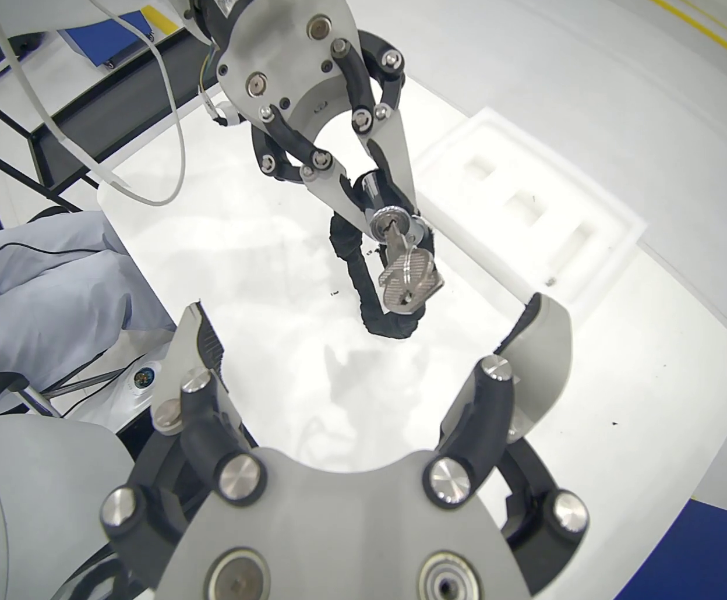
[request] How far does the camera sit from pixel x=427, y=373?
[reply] roughly 38.4cm
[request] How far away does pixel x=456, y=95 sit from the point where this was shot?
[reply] roughly 119.2cm
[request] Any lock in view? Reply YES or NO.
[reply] YES
